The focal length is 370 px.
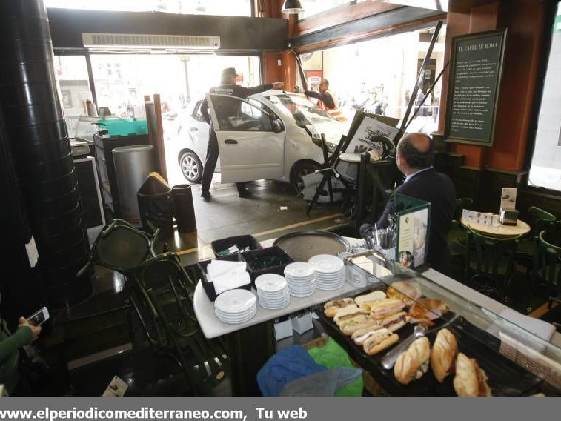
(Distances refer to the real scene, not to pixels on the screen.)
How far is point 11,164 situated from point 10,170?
2.5 inches

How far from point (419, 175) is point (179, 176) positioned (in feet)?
22.6

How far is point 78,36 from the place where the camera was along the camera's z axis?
773cm

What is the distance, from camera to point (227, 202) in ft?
21.1

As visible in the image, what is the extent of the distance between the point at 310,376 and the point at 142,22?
889 cm

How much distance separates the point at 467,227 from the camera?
11.4ft

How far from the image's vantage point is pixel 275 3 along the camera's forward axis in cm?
990

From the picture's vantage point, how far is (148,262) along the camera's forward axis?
2.56 meters

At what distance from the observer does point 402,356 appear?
1.49 meters

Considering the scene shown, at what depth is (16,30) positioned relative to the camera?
2.89m

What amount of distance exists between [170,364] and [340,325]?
2118 mm

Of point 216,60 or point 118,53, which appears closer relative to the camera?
point 118,53

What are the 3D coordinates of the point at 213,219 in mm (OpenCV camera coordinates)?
(-1004, 140, 5628)

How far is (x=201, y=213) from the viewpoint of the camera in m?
5.91

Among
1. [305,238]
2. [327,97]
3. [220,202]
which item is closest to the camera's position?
[305,238]

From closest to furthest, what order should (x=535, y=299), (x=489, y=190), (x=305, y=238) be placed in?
(x=305, y=238), (x=535, y=299), (x=489, y=190)

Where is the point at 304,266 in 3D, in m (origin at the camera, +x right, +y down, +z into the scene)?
(0.13, 0.30, 2.01)

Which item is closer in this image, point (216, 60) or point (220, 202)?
point (220, 202)

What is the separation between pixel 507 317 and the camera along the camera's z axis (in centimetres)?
180

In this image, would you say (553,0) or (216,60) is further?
(216,60)

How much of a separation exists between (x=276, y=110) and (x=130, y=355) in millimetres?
4483

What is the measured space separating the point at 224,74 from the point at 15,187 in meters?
4.93

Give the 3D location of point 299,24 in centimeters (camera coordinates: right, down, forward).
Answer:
(50, -480, 964)
